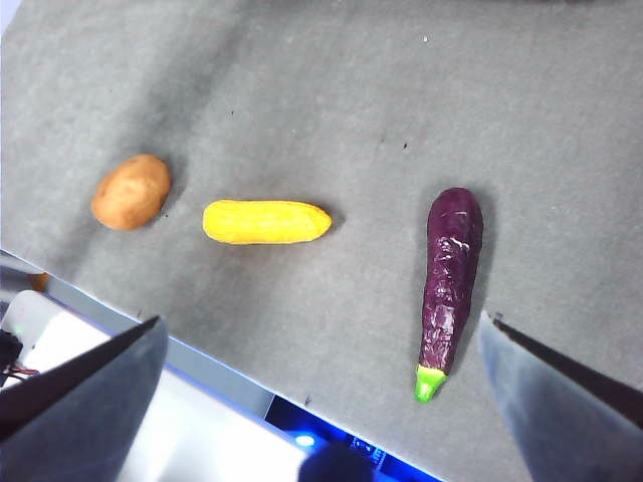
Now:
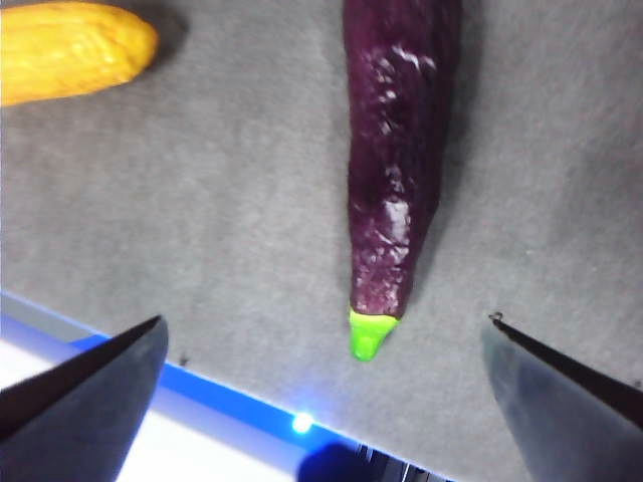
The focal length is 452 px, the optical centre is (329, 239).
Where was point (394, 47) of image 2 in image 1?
[451, 237]
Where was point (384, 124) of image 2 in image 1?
[444, 269]
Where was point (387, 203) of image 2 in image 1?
[443, 306]
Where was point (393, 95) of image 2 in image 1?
[449, 257]
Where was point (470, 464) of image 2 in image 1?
out of view
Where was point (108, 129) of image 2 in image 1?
[290, 262]
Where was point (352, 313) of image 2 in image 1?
[419, 367]
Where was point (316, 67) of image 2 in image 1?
[409, 244]
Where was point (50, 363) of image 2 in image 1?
[214, 400]
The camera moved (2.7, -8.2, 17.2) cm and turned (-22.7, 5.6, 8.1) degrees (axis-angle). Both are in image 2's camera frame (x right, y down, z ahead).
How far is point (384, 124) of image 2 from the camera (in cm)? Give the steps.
Same point in image 1: (444, 269)
Lens distortion: small
Without the rotation = (444, 269) rotated by (22.7, -5.6, -8.1) degrees = (393, 71)
Shift in y = 71 − 124 = -53 px
Pixels from centre = 71 − 239 = -168 px
Depth = (focal length × move down − pixels from centre × move ahead) / shift = (452 × (-8.2) − (-168) × 17.2) / (-53) = (-3706.4 − (-2889.6)) / (-53) = -816.8 / (-53) = 15.4 cm
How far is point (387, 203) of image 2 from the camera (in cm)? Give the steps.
Same point in image 1: (443, 306)
Lens distortion: small
Without the rotation = (443, 306) rotated by (22.7, -5.6, -8.1) degrees = (394, 111)
Shift in y = 111 − 203 = -92 px
Pixels from centre = 111 − 239 = -128 px
Depth = (focal length × move down − pixels from centre × move ahead) / shift = (452 × (-8.2) − (-128) × 17.2) / (-92) = (-3706.4 − (-2201.6)) / (-92) = -1504.8 / (-92) = 16.4 cm
